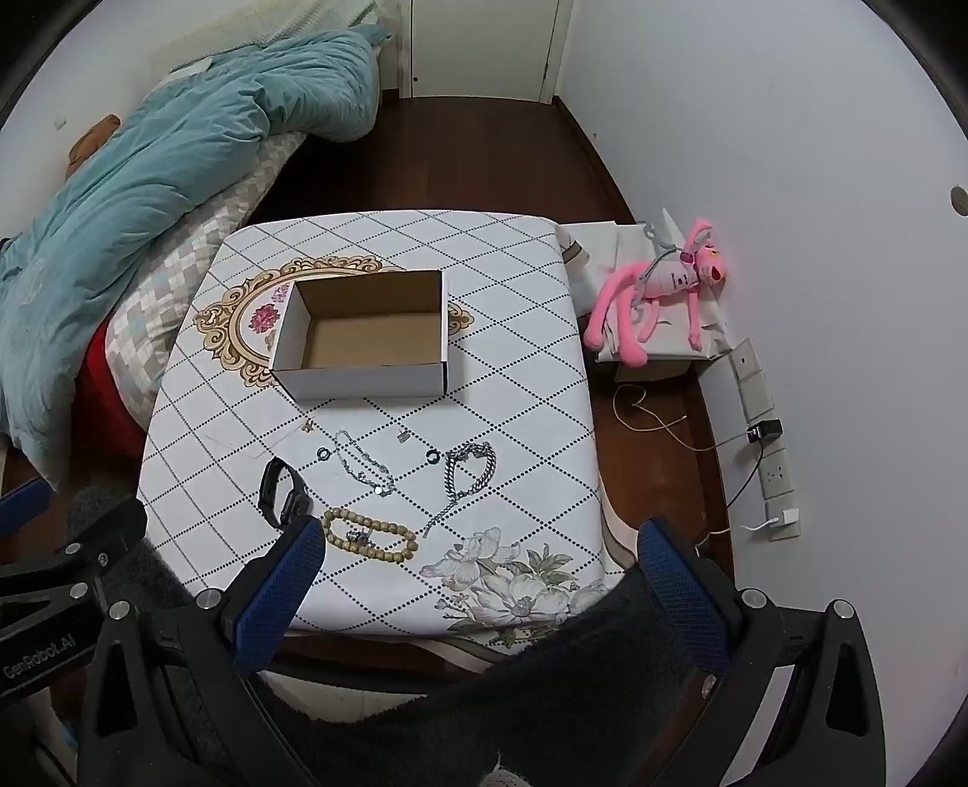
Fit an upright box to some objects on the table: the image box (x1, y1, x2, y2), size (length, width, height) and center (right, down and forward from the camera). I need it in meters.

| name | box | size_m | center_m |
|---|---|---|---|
| open cardboard box | [269, 270, 448, 401] | [0.186, 0.136, 0.067] | [-0.133, -0.064, 0.391] |

